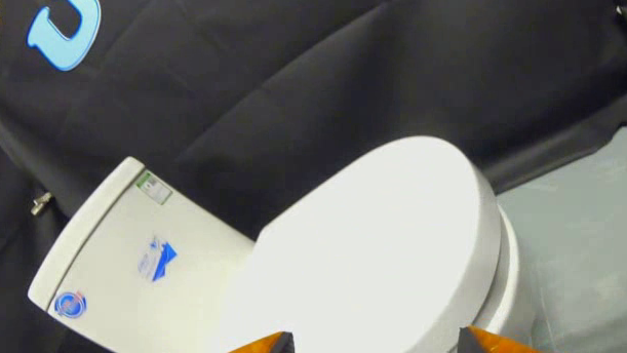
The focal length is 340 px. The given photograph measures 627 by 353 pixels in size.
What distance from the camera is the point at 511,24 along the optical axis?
0.51m

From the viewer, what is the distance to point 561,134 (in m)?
0.62

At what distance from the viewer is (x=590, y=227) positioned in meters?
0.47

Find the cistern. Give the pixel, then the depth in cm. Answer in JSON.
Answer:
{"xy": [138, 274], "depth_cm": 46.5}

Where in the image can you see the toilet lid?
(368, 262)

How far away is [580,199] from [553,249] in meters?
0.14

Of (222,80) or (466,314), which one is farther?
(222,80)

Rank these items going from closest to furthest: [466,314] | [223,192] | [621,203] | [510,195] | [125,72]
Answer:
1. [466,314]
2. [621,203]
3. [510,195]
4. [125,72]
5. [223,192]

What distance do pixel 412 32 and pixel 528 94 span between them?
0.30 meters

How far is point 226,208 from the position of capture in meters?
0.98

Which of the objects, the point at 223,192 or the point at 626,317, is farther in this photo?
the point at 223,192

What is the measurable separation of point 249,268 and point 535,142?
0.69 metres

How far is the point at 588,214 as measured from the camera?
48.4 cm

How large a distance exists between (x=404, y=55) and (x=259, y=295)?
557 millimetres

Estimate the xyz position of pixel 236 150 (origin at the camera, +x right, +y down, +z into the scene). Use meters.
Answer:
(-0.197, -0.077, 0.840)

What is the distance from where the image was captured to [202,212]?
2.061 ft

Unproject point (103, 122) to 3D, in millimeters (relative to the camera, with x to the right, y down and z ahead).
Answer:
(-651, -192, 870)

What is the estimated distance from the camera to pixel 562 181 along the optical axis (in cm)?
57.8

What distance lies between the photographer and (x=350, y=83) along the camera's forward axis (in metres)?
0.68
